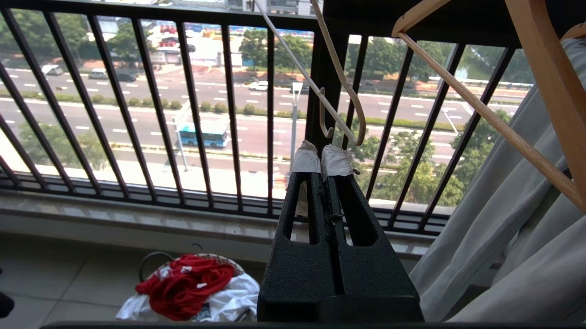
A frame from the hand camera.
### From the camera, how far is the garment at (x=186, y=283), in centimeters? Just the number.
92.8

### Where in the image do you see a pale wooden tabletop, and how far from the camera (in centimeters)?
No pale wooden tabletop in this image

